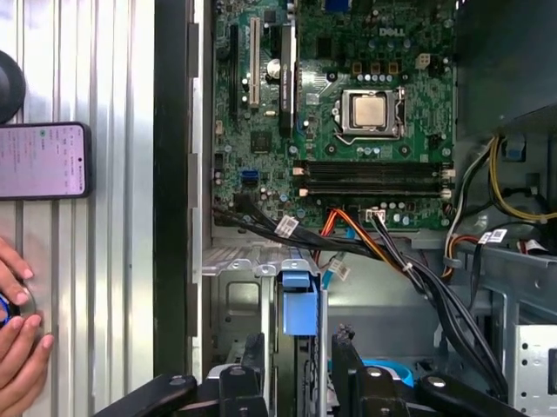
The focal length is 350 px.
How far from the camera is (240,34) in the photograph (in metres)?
0.346

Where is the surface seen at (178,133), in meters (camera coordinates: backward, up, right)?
(-0.194, 0.045, -0.056)

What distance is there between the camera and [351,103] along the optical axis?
34.5 centimetres

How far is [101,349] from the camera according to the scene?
1.224 ft

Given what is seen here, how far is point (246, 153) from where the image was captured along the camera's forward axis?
0.350 m

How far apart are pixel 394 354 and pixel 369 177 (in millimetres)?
195

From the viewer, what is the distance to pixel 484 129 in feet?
1.022

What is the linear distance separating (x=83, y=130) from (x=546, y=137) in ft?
1.580

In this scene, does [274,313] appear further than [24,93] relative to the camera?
No

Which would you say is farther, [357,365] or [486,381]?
[486,381]

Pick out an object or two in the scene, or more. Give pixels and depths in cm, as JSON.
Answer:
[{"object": "phone", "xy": [44, 160], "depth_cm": 35.5}, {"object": "disk", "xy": [300, 308], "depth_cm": 21.4}]

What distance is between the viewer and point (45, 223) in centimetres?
36.8

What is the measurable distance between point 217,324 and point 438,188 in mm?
267

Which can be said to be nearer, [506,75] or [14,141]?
[506,75]

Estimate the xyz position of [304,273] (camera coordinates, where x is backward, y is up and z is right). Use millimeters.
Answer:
(-213, -38, 16)

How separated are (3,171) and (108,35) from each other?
0.597 feet

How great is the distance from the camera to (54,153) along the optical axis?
1.162ft

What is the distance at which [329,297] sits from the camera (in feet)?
1.219
